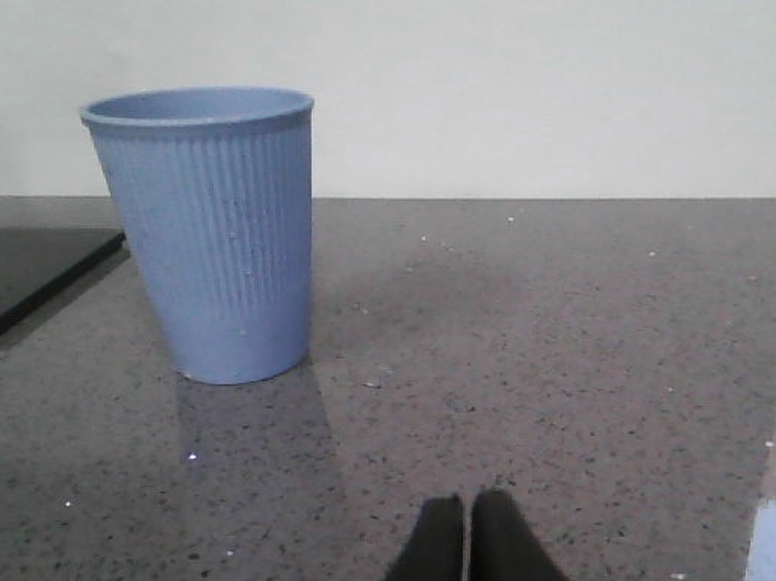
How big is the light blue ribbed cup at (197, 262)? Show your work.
Actual size ~ 12.3 cm
Endpoints: (197, 88), (197, 380)
Size in pixels = 380 - 88 = 292 px
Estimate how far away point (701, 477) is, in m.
0.249
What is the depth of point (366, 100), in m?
0.524
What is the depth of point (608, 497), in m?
0.239
